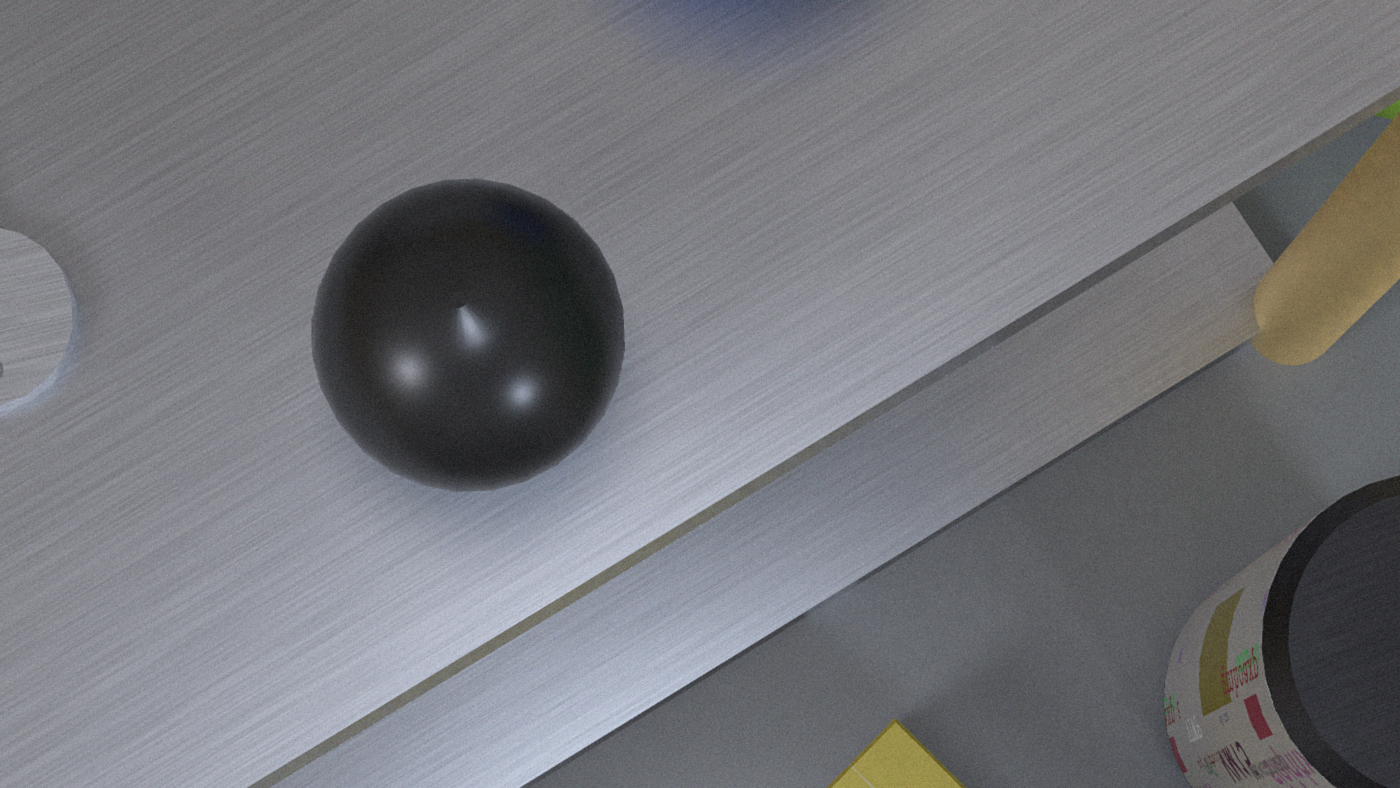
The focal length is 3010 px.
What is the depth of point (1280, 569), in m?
0.565
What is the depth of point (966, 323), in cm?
43.5
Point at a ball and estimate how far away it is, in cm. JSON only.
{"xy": [468, 335], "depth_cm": 39.1}
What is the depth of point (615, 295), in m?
0.408
